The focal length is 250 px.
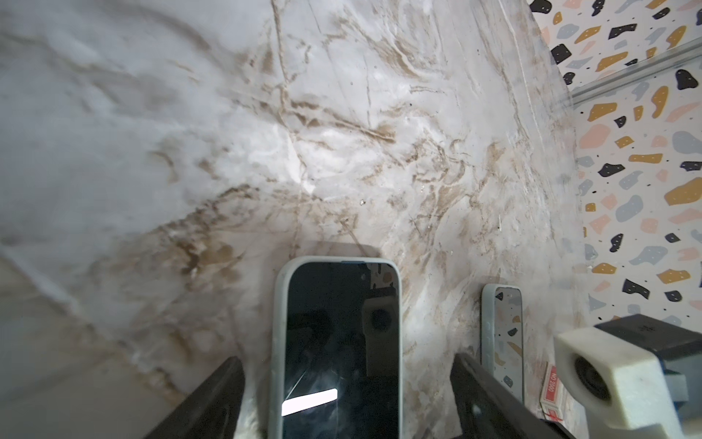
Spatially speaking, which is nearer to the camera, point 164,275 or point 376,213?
point 164,275

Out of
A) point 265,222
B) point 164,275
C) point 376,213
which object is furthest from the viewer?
point 376,213

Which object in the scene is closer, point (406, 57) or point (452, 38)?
point (406, 57)

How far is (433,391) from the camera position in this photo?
0.174 meters

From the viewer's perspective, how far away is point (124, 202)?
0.081 m

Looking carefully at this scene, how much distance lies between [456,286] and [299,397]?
15.1 centimetres

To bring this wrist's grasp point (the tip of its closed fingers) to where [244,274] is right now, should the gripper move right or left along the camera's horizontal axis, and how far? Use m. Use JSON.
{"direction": "left", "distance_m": 0.043}

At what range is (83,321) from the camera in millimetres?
73

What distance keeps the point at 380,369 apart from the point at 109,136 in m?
0.148

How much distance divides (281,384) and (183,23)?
0.459 ft

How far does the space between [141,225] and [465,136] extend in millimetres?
256

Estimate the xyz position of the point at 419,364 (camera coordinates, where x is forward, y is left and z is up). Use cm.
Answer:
(16.6, -4.9, -8.6)

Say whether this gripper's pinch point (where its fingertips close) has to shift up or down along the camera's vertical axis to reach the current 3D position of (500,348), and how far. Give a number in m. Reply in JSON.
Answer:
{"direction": "down", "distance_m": 0.052}

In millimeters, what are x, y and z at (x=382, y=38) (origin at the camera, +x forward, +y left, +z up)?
(173, -25, 125)

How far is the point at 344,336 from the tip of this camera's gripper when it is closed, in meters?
0.026

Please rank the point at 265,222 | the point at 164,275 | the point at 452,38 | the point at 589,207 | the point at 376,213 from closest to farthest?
the point at 164,275
the point at 265,222
the point at 376,213
the point at 452,38
the point at 589,207

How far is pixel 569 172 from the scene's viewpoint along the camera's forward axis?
1.759 feet

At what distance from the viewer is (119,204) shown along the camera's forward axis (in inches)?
3.16

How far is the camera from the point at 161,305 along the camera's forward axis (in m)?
0.085

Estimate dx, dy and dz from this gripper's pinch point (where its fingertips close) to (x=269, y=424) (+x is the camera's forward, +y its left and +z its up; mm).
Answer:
(6, 32, -25)

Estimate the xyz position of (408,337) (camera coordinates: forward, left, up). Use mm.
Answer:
(162, -41, -67)

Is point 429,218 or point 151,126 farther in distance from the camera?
point 429,218

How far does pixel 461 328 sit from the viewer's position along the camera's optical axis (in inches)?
8.06

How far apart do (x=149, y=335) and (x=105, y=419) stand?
0.023 metres

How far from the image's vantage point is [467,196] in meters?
0.231

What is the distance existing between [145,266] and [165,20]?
8.6cm

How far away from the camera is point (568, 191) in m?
0.513
